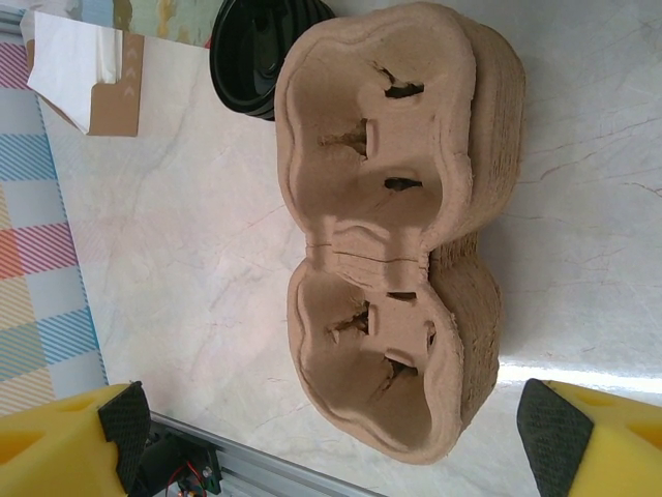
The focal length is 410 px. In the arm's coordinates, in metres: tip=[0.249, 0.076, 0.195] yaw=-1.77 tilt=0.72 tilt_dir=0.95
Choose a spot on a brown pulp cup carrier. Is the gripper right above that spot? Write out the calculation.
Brown pulp cup carrier: at (400, 98)
Going straight down, the gripper lands at: (534, 260)
Offset right in the image ≈ -0.054 m
Offset up in the image ≈ 0.088 m
Image right, in the arm's axes = (cos(yaw), sin(yaw)) = (cos(-1.77), sin(-1.77)) = (-0.198, -0.980)
Image up, in the arm's axes = (-sin(yaw), cos(yaw)) = (0.980, -0.198)
Move = offset right · image right + offset up · image up = -0.054 · (-0.198, -0.980) + 0.088 · (0.980, -0.198) = (0.097, 0.035) m
New position = tip + move = (0.249, 0.076) + (0.097, 0.035) = (0.346, 0.111) m
Length of the move = √(0.097² + 0.035²) = 0.103 m
Lined up (within 0.02 m)? 0.103 ≥ 0.02, so no
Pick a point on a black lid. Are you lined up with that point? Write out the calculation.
Black lid: at (256, 31)
Going straight down, the gripper lands at: (534, 260)
Offset right in the image ≈ -0.182 m
Offset up in the image ≈ 0.153 m
Image right, in the arm's axes = (cos(yaw), sin(yaw)) = (cos(-1.77), sin(-1.77)) = (-0.198, -0.980)
Image up, in the arm's axes = (-sin(yaw), cos(yaw)) = (0.980, -0.198)
Move = offset right · image right + offset up · image up = -0.182 · (-0.198, -0.980) + 0.153 · (0.980, -0.198) = (0.186, 0.148) m
New position = tip + move = (0.249, 0.076) + (0.186, 0.148) = (0.435, 0.224) m
Length of the move = √(0.186² + 0.148²) = 0.238 m
Lined up (within 0.02 m)? 0.238 ≥ 0.02, so no
